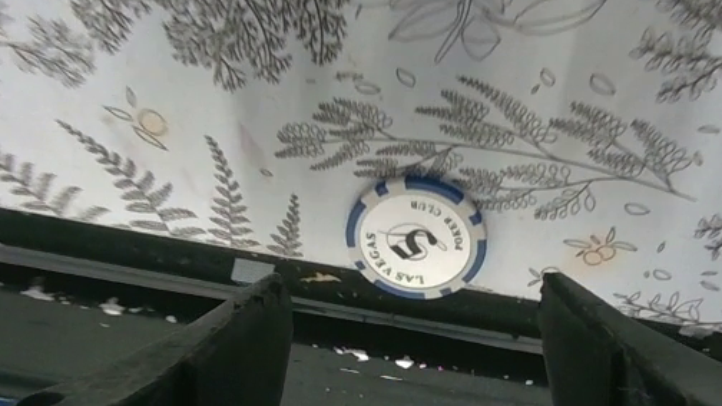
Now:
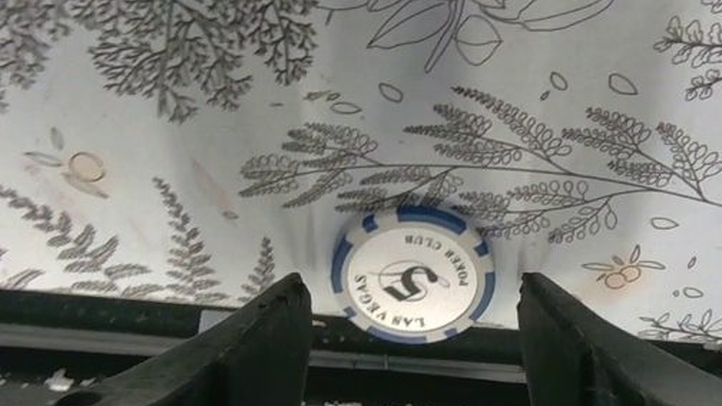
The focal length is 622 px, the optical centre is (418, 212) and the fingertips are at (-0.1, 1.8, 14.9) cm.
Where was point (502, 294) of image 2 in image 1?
[491, 261]
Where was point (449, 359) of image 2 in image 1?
[447, 322]
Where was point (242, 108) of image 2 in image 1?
[282, 82]
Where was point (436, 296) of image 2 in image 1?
[434, 257]
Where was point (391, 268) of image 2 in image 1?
[397, 229]
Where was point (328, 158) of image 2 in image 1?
[351, 130]
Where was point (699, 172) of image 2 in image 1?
[668, 166]
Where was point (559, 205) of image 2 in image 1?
[545, 186]
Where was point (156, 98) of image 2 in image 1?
[214, 69]
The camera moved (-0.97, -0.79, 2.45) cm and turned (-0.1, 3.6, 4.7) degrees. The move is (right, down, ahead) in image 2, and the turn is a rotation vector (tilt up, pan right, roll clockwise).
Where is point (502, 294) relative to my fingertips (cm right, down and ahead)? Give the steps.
In image 1: (491, 261)
Lens distortion: small
With the camera's turn undone = (491, 261) rotated by (0.1, -3.6, -4.7) degrees = (455, 255)
Parallax in x = 455 - 502 = -47 px
Pixels from centre = 455 - 418 = 37 px
Depth = (focal length * move right - pixels from centre * move ahead) / parallax = (622 * (-0.97) - 37 * 2.45) / (-47) = (-603.34 - 90.65) / (-47) = -693.99 / (-47) = 14.8 cm
Right of the camera = (x - centre x) * depth / focal length = (502 - 418) * 14.8 / 622 = 2.0 cm
Down from the camera = (y - centre y) * depth / focal length = (294 - 212) * 14.8 / 622 = 2.0 cm
Offset = (right, down, depth) - fingertips = (2.0, 2.0, 14.8) - (-0.1, 1.8, 14.9) = (2.1, 0.2, -0.1) cm
Between the fingers? maybe
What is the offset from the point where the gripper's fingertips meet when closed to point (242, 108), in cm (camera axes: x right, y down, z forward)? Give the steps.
In image 1: (282, 82)
Lens distortion: small
With the camera's turn undone = (282, 82) rotated by (0.1, -3.6, -4.7) degrees = (230, 92)
Parallax in y = 92 - 108 = -16 px
Pixels from centre = 92 - 212 = -120 px
Depth = (focal length * move down - pixels from centre * move ahead) / parallax = (622 * (-0.79) - (-120) * 2.45) / (-16) = (-491.38 - (-294)) / (-16) = -197.38 / (-16) = 12.3 cm
Right of the camera = (x - centre x) * depth / focal length = (242 - 418) * 12.3 / 622 = -3.5 cm
Down from the camera = (y - centre y) * depth / focal length = (108 - 212) * 12.3 / 622 = -2.1 cm
Offset = (right, down, depth) - fingertips = (-3.5, -2.1, 12.3) - (-0.1, 1.8, 14.9) = (-3.4, -3.9, -2.6) cm
Between the fingers? no
